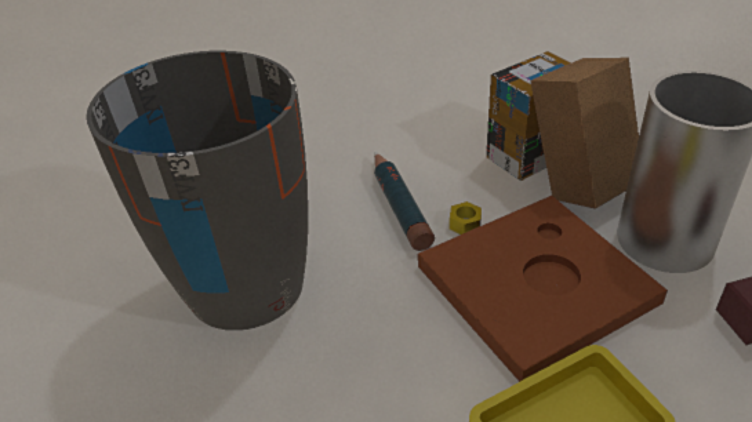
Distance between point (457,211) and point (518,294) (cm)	8
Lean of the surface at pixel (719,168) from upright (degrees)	0
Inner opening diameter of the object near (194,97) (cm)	9
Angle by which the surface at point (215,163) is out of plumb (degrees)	1
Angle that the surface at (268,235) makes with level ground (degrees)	85
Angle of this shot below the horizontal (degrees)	40
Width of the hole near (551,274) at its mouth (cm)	3
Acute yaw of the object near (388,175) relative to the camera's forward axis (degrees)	14
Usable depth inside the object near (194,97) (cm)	11
